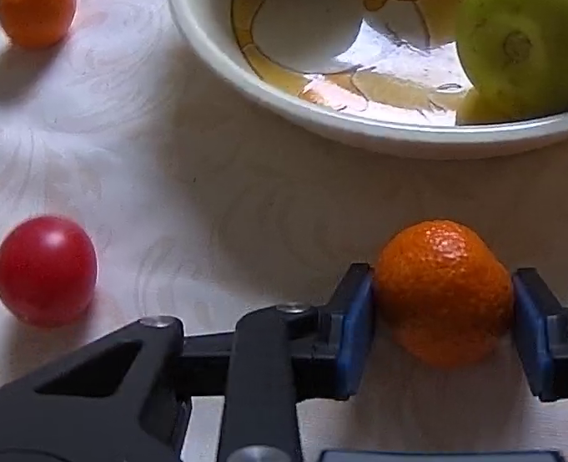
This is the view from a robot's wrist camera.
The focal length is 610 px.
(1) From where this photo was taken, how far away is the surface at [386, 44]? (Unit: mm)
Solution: 212 millimetres
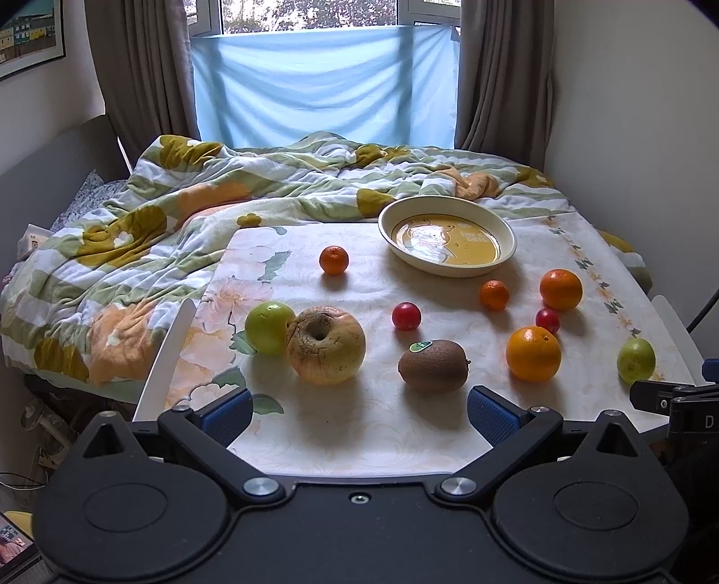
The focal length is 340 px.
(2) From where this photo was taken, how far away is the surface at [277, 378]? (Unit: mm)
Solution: 317 millimetres
